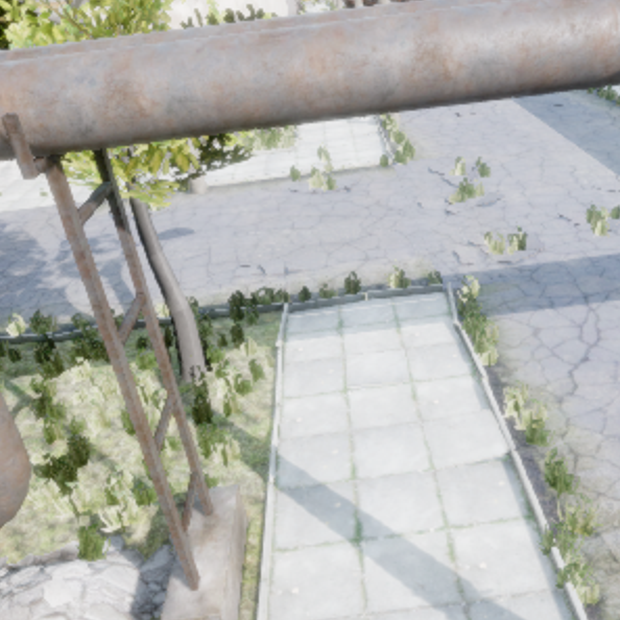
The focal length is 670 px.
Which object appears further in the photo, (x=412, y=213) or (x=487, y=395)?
(x=412, y=213)

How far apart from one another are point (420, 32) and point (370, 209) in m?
13.2

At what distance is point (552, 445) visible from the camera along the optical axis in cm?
828

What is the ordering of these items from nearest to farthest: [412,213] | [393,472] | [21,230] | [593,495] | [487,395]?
[593,495]
[393,472]
[487,395]
[412,213]
[21,230]

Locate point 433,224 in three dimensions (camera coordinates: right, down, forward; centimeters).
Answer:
(298, -201, 1569)

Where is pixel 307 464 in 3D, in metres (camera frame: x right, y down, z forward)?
(0.01, 2.04, 8.76)

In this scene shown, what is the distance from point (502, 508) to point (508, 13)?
5.49 metres

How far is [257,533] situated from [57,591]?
2.16 meters

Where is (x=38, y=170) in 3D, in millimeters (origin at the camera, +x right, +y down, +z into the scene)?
(-1670, -867, 4378)

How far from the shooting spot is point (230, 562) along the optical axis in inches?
269

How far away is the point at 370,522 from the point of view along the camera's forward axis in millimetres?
7664

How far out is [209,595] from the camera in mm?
6388

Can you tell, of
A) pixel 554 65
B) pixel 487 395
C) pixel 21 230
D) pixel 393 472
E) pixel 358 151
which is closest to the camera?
pixel 554 65

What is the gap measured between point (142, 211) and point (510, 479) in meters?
6.28

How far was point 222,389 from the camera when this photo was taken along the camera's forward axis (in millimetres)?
10489

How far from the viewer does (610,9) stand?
156 inches

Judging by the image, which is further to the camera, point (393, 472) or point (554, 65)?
point (393, 472)

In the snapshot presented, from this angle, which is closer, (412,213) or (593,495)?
(593,495)

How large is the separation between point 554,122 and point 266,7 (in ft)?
41.4

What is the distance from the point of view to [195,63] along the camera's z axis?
4.14 metres

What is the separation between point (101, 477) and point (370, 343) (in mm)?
4666

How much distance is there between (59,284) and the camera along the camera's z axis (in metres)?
15.6

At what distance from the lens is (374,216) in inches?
658
